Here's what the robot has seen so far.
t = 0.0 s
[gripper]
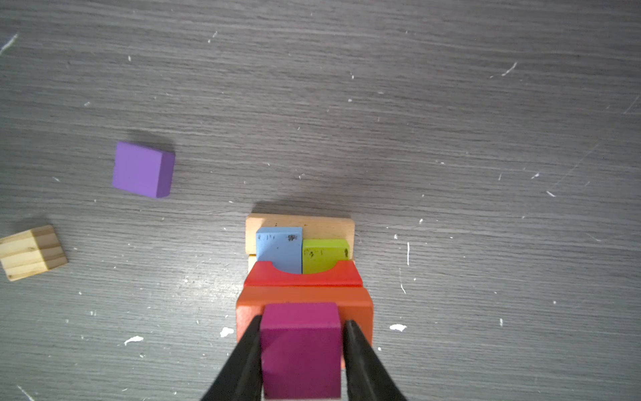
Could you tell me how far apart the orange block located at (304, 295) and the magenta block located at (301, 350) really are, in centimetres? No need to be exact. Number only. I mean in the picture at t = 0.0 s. 2
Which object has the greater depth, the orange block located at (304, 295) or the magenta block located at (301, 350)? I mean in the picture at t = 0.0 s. orange block
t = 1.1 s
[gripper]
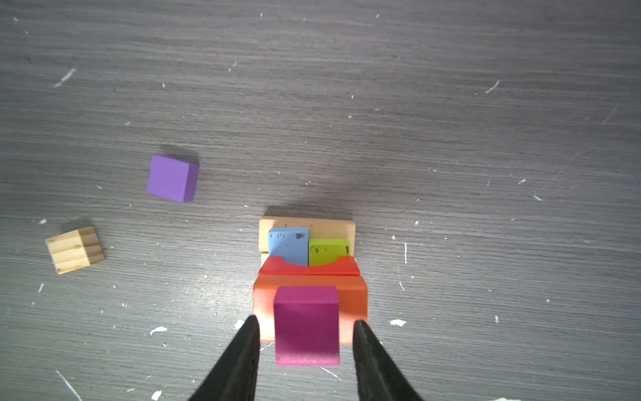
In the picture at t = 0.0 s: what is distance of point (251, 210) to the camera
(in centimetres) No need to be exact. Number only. 17
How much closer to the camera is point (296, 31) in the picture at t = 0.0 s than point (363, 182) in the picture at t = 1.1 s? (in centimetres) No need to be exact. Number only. 3
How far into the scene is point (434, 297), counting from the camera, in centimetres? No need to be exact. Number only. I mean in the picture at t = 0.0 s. 17
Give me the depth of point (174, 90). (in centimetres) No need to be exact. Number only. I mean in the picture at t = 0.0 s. 15
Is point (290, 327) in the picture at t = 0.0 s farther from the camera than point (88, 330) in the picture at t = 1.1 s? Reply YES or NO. NO
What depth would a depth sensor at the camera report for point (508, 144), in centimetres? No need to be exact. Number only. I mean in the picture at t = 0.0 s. 16
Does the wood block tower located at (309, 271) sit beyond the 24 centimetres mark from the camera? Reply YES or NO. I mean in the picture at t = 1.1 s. NO
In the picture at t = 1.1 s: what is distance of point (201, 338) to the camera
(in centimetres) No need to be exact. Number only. 20
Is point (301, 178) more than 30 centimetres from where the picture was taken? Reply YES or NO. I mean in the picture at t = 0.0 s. NO
